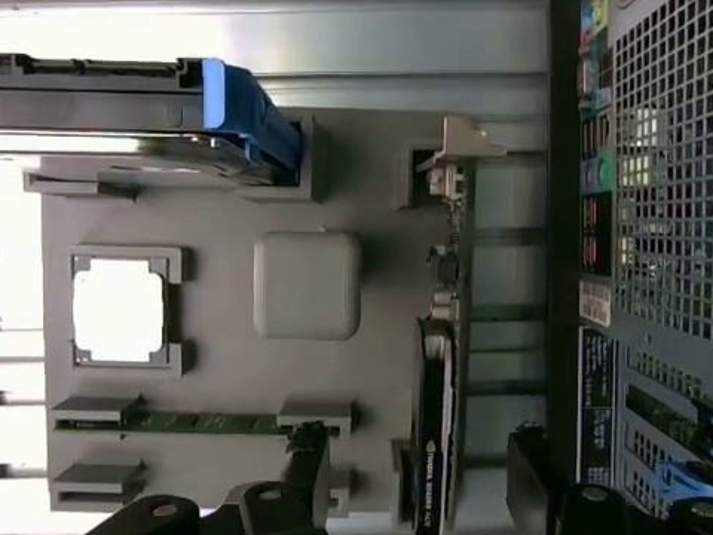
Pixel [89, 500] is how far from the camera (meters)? About 0.287 m.
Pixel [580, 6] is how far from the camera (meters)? About 0.271 m.
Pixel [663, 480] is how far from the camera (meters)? About 0.183 m.
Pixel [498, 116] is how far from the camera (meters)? About 0.293 m.
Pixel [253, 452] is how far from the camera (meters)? About 0.305 m.
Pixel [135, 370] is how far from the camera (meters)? About 0.295 m.
